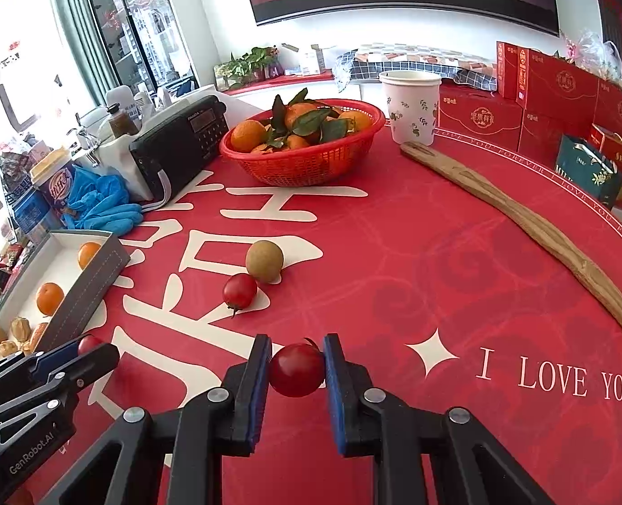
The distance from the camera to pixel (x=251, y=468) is 4.0 inches.
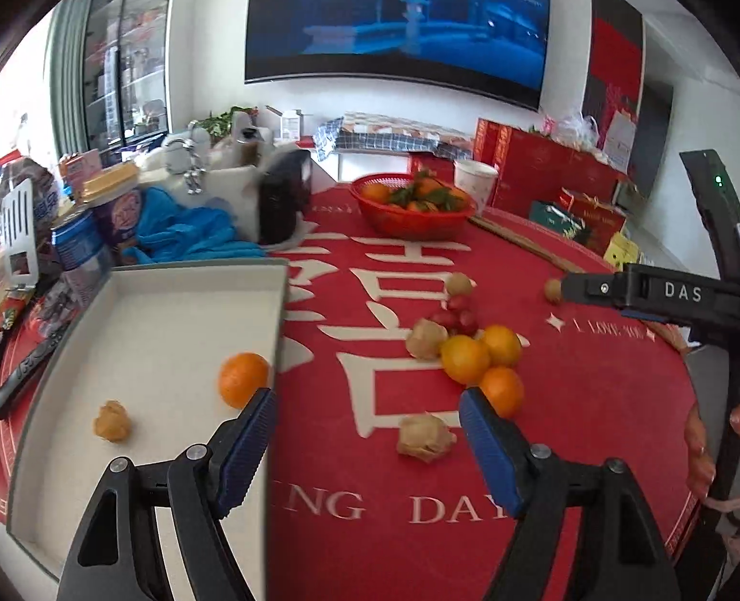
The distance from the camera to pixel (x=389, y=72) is 54.1 inches.
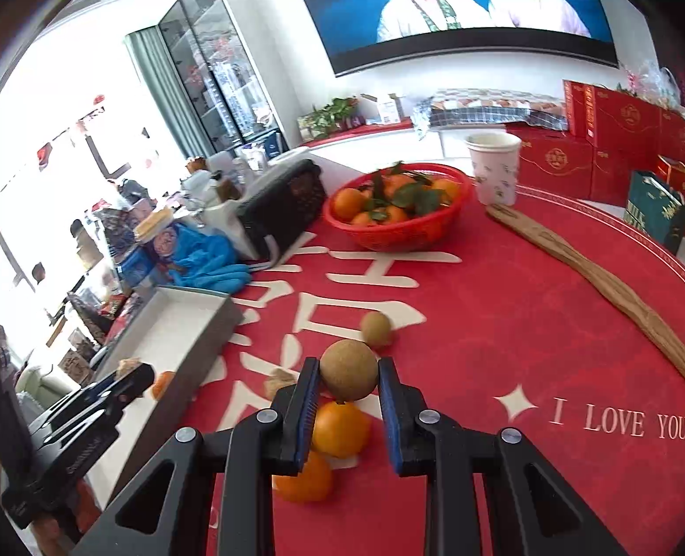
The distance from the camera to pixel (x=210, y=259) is 14.2 inches.
